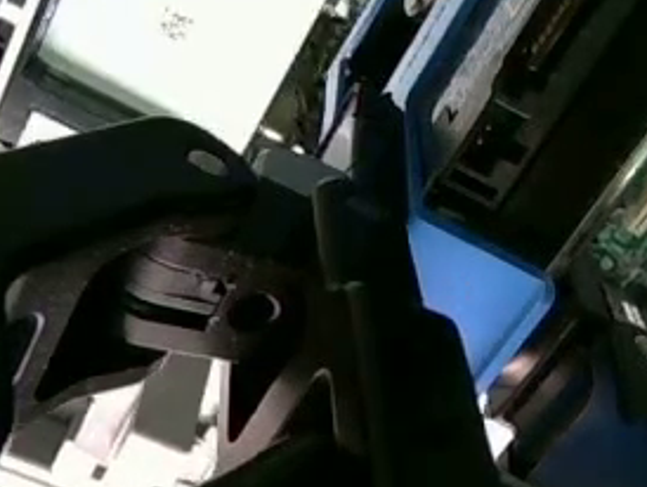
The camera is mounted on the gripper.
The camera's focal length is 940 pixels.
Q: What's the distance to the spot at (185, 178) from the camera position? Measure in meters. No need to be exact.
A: Looks like 0.10m.
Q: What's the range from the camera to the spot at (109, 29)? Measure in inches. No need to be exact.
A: Close to 12in.
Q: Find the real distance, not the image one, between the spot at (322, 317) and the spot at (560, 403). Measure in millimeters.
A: It's about 43mm.
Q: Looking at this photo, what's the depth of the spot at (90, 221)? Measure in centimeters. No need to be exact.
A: Around 9cm.
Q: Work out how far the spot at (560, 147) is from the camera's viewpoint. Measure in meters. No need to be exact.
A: The spot at (560, 147) sits about 0.13m away.
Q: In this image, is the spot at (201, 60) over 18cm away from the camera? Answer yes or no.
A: yes
